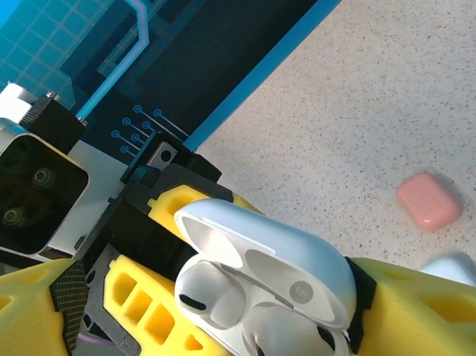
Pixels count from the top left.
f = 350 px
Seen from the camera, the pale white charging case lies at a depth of 80 mm.
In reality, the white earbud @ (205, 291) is 13 mm wide.
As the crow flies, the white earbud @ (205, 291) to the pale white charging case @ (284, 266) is 29 mm.
